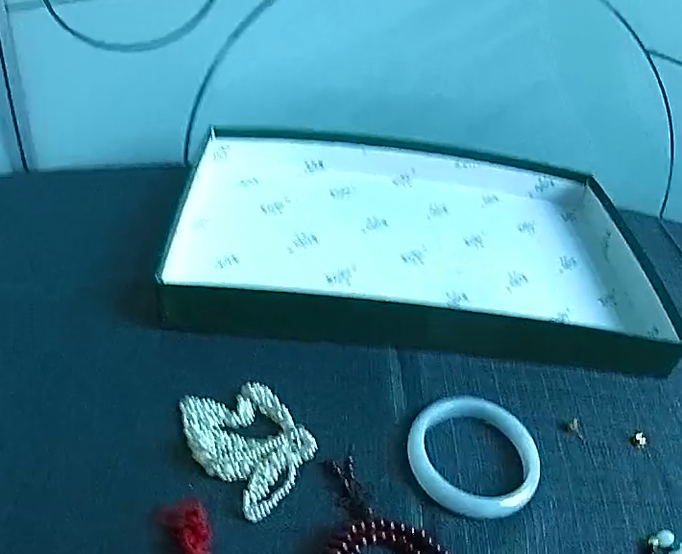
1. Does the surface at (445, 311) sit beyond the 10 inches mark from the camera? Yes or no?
Yes.
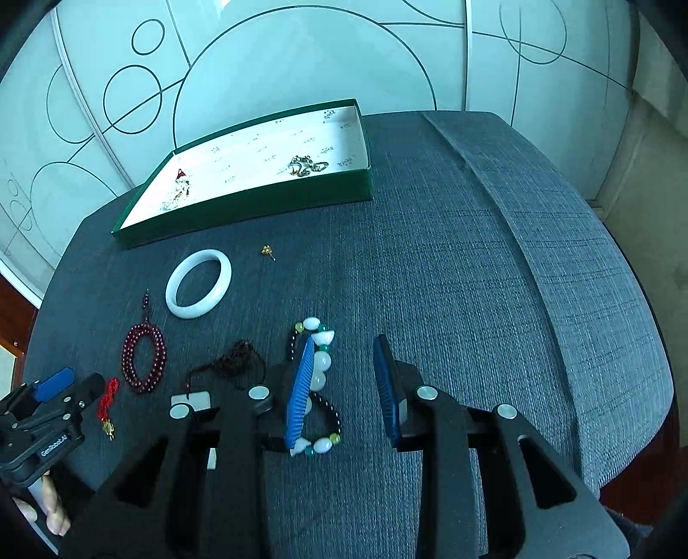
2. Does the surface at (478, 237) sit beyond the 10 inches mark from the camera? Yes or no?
No.
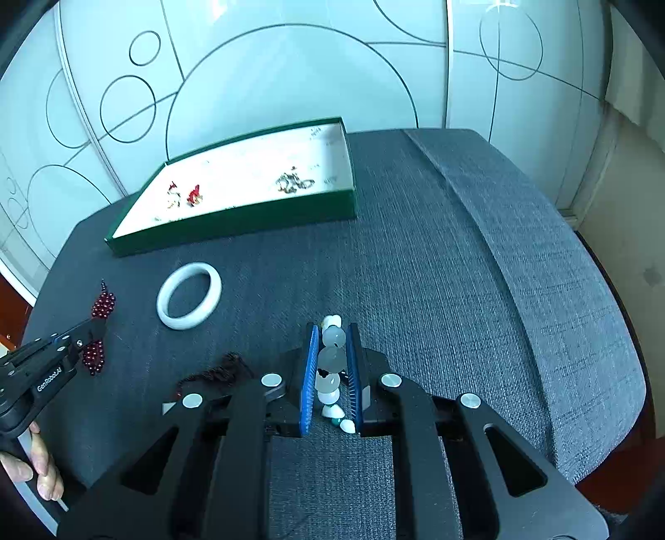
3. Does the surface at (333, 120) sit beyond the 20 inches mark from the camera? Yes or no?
No.
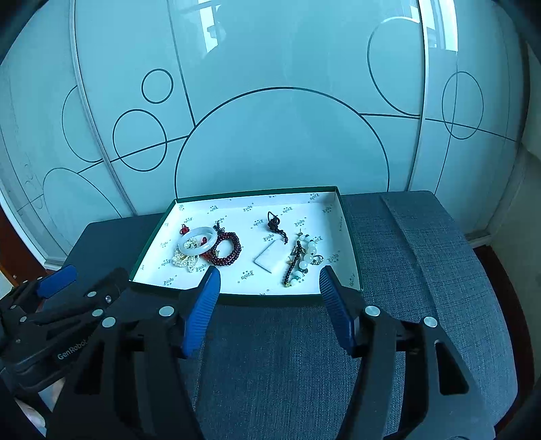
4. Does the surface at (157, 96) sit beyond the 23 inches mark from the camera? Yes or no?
No.
